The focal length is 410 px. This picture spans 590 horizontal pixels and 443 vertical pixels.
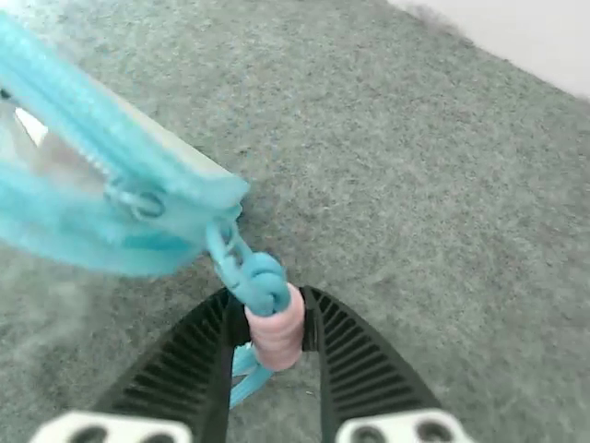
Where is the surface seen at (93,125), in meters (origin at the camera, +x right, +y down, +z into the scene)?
(-0.041, -0.019, 0.081)

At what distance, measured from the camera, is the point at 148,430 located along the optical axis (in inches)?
2.81

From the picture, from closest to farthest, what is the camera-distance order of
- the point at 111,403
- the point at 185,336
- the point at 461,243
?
the point at 111,403
the point at 185,336
the point at 461,243

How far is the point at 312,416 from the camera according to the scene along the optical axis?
0.702 ft

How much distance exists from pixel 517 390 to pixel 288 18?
12.94 inches

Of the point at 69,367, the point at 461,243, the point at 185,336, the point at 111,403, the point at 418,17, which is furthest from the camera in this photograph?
the point at 418,17

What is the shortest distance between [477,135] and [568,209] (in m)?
0.08

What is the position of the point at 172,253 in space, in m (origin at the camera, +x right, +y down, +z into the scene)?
(-0.033, 0.008, 0.106)

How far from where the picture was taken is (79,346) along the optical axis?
22.0cm

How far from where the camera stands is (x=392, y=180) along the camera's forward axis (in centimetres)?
28.9

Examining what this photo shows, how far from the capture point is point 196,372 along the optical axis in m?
0.09

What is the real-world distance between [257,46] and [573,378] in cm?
31.8

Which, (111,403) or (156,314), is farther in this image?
(156,314)

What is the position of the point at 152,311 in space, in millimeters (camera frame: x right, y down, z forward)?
(-84, 50, 232)

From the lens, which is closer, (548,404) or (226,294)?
(226,294)

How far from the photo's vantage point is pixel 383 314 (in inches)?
9.52

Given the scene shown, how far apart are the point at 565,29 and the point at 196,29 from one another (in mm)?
306

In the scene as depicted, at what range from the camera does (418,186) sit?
289 millimetres

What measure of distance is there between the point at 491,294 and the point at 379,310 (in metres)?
0.07

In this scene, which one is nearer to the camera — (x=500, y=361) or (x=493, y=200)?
(x=500, y=361)

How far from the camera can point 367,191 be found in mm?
282

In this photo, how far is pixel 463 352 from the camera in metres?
0.24

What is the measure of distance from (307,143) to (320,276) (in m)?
0.10
